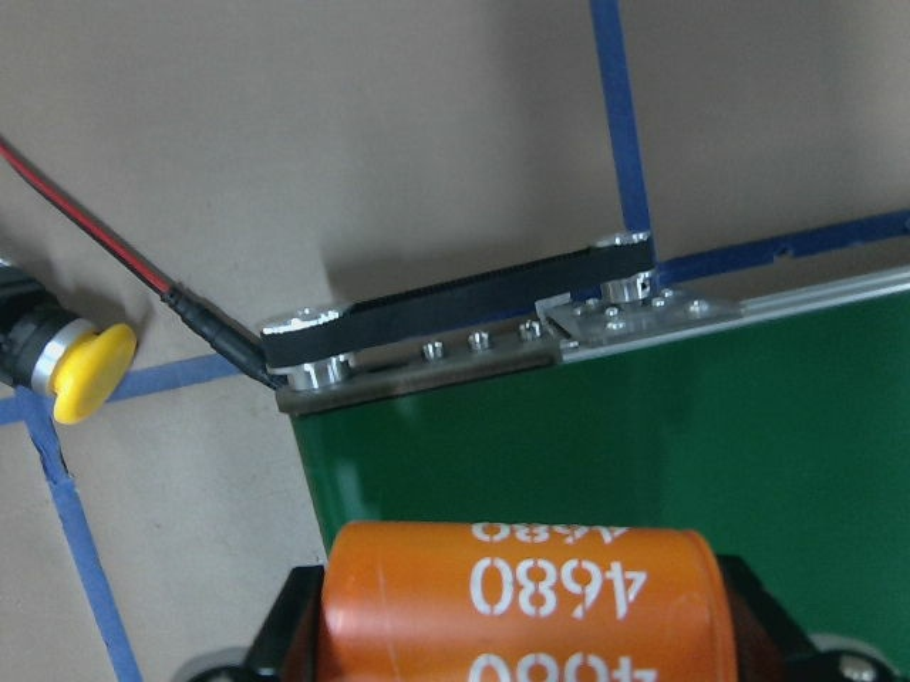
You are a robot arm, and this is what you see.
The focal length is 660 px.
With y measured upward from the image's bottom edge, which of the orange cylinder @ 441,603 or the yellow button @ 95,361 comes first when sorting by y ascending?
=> the orange cylinder
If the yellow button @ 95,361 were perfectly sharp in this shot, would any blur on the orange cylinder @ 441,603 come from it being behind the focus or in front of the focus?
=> in front of the focus
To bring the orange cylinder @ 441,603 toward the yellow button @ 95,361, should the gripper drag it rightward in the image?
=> no
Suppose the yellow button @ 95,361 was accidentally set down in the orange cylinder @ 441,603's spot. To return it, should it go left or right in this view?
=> left
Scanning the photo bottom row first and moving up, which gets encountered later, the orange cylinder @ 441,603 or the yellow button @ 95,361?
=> the yellow button
